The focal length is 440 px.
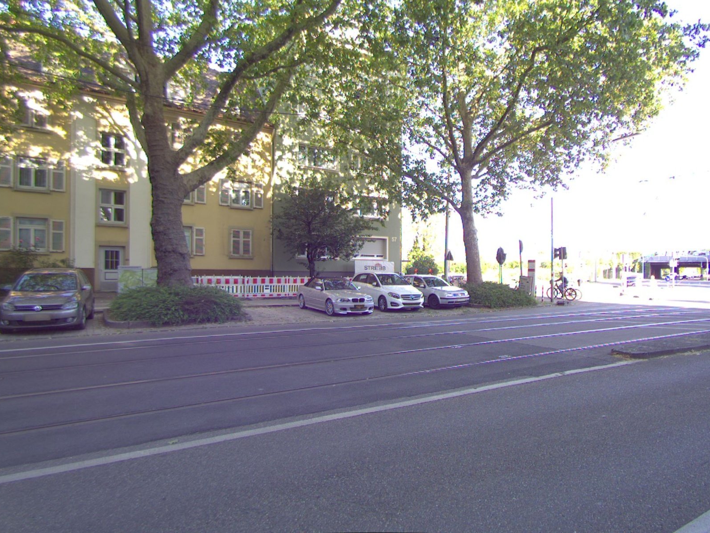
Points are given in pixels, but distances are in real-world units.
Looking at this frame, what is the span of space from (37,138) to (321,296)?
17.2m

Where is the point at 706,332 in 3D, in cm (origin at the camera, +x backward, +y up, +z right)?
(-915, -140, 773)

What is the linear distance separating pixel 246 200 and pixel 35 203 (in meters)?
10.5

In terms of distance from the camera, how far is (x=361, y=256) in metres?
31.2

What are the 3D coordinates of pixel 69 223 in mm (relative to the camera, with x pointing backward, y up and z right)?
(-23174, 2103, -14496)

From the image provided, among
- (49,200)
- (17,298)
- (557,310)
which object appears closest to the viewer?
(17,298)

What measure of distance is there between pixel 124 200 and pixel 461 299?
18476mm

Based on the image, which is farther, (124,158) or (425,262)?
(425,262)

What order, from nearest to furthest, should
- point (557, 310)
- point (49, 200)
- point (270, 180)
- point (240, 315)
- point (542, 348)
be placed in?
point (542, 348)
point (240, 315)
point (557, 310)
point (49, 200)
point (270, 180)

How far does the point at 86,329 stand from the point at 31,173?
15.5 m

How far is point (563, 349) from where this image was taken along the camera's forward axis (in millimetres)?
7814

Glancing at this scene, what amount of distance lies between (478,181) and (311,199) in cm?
1027

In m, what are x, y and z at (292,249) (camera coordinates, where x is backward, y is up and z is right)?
(-25.66, 0.93, -3.59)

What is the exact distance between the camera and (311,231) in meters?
27.0

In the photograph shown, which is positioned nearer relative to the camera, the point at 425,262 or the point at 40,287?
the point at 40,287

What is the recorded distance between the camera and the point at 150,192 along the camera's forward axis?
1440 centimetres

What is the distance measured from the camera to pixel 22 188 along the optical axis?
73.2 feet

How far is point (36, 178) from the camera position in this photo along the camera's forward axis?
2297 centimetres

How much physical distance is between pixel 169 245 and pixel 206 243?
12.5 metres

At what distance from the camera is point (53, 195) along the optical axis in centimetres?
2291

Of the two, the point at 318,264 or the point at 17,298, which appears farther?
the point at 318,264

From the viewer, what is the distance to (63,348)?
814cm

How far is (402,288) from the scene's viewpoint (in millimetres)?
17605
